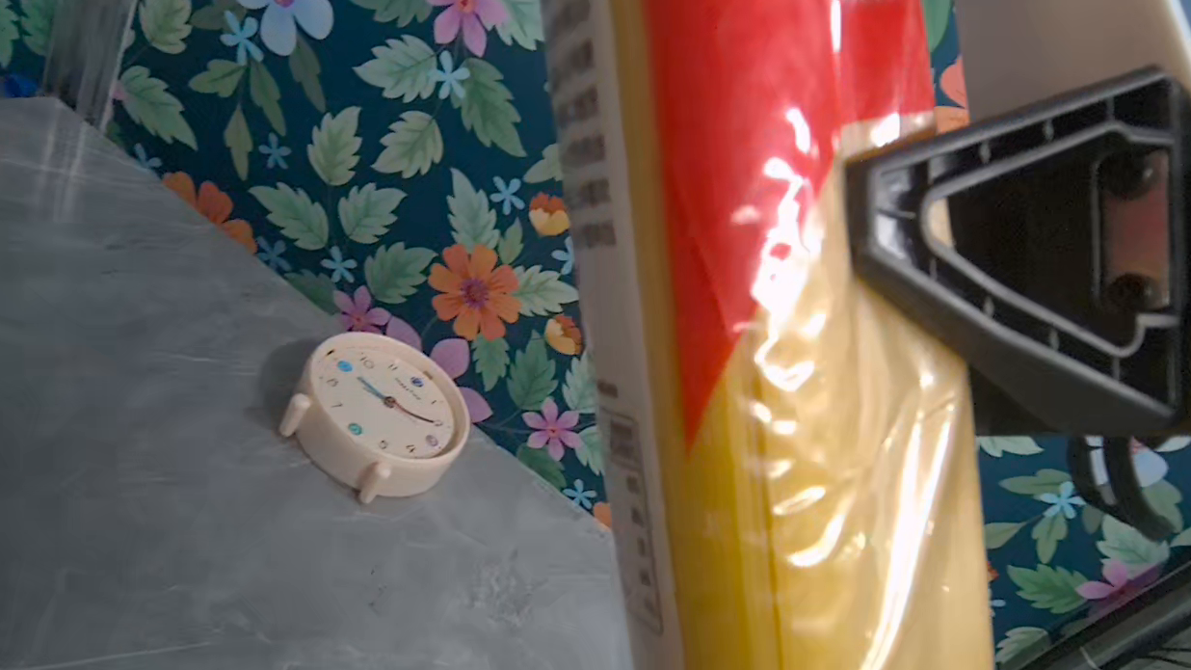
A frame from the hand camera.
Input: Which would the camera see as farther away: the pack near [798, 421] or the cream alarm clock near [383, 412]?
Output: cream alarm clock
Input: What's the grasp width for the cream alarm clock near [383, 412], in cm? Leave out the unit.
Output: 11.9
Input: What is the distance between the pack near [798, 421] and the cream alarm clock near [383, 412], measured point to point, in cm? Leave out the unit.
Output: 42.7
